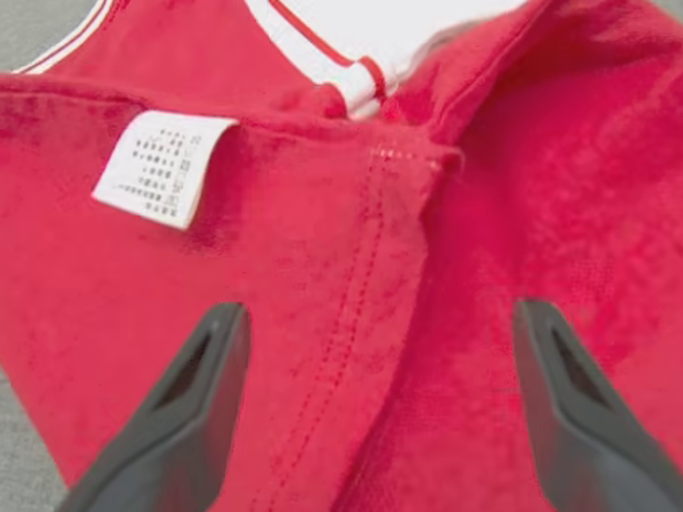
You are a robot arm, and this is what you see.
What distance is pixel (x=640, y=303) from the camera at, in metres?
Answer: Somewhere near 0.157m.
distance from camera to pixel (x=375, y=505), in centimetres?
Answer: Somewhere near 15.6cm.
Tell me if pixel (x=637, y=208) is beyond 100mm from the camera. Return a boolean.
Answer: true
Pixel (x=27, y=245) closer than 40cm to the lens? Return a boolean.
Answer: true
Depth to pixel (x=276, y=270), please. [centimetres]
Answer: Roughly 19.8cm.
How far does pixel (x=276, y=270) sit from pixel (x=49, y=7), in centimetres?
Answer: Best guess: 29.9cm.
